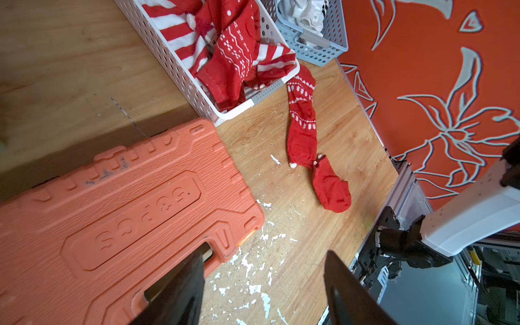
distance camera to the red patterned sock at (302, 142): 0.423 meters
the orange case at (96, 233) L/R of the gripper: left
fingertip approach distance the orange case: 0.078 meters
left/right shift for the red patterned sock at (302, 142): 0.092 meters right
